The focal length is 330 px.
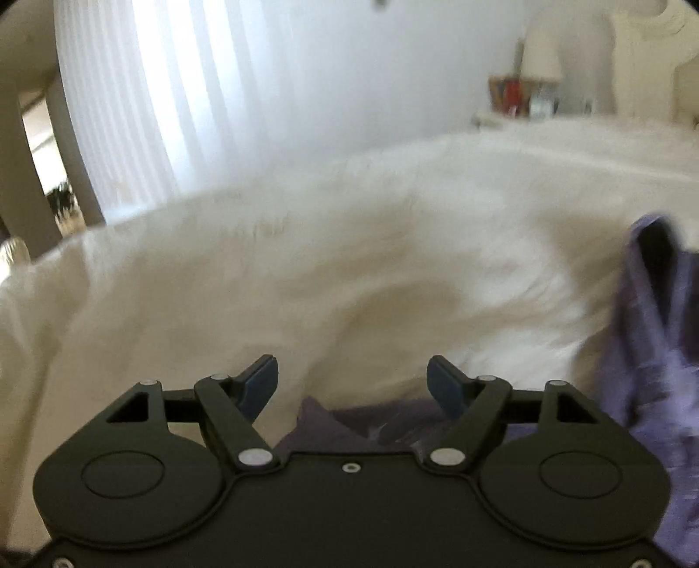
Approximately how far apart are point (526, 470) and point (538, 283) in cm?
22.8

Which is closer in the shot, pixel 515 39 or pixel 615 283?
pixel 615 283

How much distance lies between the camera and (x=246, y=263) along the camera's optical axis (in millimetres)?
319

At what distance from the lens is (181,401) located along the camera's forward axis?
0.083 meters

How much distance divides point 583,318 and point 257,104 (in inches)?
43.08

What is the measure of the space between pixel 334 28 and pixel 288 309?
1.079m

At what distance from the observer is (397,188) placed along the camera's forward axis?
40.4cm

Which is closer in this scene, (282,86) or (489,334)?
(489,334)

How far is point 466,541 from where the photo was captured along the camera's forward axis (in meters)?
0.036

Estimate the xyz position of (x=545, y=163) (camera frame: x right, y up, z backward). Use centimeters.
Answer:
(30.6, 20.8, -43.2)

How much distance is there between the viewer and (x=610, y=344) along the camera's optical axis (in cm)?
16.4

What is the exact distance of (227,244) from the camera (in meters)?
0.354

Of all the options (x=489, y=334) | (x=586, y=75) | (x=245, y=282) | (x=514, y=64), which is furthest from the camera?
(x=514, y=64)

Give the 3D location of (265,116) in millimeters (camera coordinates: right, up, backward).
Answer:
(-301, 593, -962)

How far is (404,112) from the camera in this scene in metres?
1.086

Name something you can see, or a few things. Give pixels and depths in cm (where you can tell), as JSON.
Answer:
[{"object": "garment", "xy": [655, 349]}, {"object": "lamp", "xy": [541, 60], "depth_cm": 87.9}, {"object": "curtained window", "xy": [219, 109]}]

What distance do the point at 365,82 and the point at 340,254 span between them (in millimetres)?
980

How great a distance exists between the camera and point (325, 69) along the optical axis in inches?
36.29
